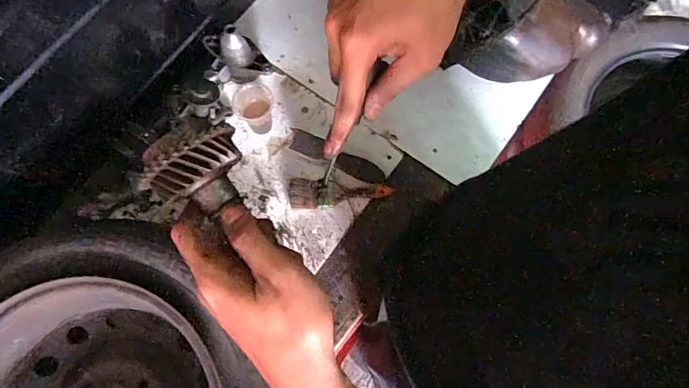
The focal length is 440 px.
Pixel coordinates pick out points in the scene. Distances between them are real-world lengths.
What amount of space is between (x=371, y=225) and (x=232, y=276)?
20.37 inches

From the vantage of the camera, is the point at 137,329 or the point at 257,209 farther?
the point at 257,209

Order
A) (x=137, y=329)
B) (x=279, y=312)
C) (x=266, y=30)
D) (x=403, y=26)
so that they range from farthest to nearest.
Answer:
1. (x=266, y=30)
2. (x=137, y=329)
3. (x=403, y=26)
4. (x=279, y=312)

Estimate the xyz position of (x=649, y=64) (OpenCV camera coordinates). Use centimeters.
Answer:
(70.9, -30.1, 103.7)

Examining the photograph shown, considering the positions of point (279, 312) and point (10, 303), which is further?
point (10, 303)

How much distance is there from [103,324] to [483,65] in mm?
721

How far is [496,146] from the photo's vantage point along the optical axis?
2.599 feet

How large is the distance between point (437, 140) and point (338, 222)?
0.23 meters

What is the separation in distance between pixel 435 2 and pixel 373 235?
1.729 feet

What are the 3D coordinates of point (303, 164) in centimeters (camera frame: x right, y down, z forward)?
(-7.4, -5.3, 79.7)

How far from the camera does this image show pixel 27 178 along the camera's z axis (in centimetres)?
63.1

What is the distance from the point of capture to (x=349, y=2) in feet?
0.97

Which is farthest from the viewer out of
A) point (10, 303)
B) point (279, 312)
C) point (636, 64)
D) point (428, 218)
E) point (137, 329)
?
point (636, 64)

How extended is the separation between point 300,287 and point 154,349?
520 millimetres

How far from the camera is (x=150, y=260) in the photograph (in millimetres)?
583

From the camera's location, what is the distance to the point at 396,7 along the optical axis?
0.28 metres

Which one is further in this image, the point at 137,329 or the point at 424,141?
the point at 424,141

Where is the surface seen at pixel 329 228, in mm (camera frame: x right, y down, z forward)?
(-27, 60, 766)

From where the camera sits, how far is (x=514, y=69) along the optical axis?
0.72 metres

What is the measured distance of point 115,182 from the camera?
0.72 metres

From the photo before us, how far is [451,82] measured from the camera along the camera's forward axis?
0.82 metres

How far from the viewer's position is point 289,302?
260mm

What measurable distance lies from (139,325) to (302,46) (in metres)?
0.57
